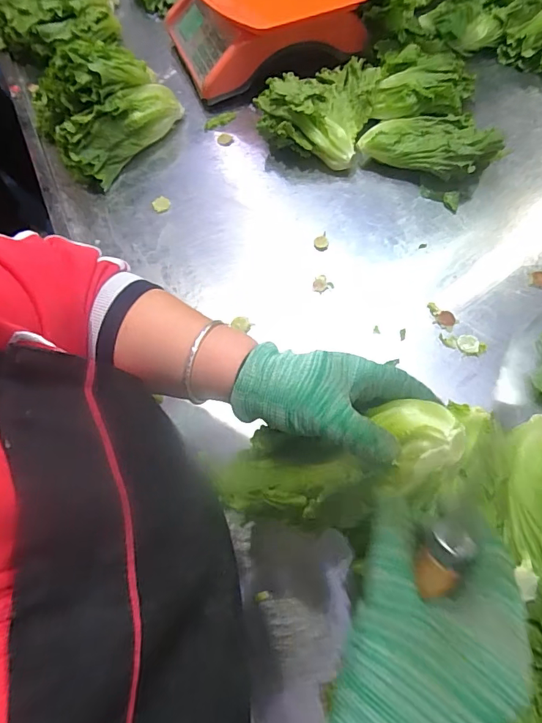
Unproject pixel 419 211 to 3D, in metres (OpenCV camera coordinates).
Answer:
(0.204, -0.208, 0.576)

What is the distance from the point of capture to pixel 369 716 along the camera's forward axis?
0.676 feet

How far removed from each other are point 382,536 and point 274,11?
0.956 metres

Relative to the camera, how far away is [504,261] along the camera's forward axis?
53.0 centimetres

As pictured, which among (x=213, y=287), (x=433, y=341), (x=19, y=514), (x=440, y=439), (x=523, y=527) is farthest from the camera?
(x=213, y=287)

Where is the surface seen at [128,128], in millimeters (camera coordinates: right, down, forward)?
(-208, -343, 610)

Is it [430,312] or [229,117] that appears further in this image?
[229,117]

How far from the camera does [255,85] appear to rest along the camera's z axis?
0.649m

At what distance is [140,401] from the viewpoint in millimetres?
320

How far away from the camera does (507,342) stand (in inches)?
19.53

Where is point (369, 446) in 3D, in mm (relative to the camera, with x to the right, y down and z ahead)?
(58, 46, 269)

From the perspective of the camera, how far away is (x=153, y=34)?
79.4 centimetres

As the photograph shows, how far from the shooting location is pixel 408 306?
52.8cm

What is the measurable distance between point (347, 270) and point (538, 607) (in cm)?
36.9

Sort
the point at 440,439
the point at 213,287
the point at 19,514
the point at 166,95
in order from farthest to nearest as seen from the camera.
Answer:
the point at 166,95, the point at 213,287, the point at 440,439, the point at 19,514

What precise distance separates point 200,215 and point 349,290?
0.237 metres

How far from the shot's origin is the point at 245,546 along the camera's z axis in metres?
0.450

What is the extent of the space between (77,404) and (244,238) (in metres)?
0.386

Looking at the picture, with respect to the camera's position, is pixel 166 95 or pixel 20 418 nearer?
pixel 20 418

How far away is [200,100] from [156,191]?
193 mm

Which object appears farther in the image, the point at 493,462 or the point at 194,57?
the point at 194,57

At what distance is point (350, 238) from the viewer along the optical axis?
56.8 cm

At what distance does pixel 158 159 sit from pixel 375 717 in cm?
67.8
